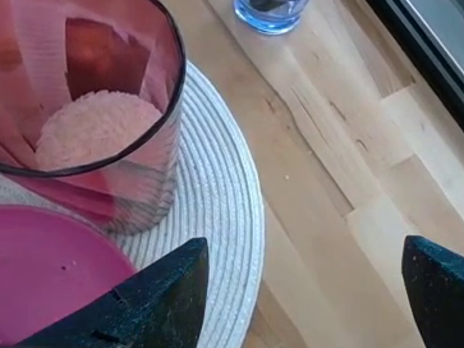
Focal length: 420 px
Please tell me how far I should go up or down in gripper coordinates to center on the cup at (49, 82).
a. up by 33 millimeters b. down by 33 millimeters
a

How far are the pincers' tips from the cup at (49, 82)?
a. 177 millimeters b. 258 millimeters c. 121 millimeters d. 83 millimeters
a

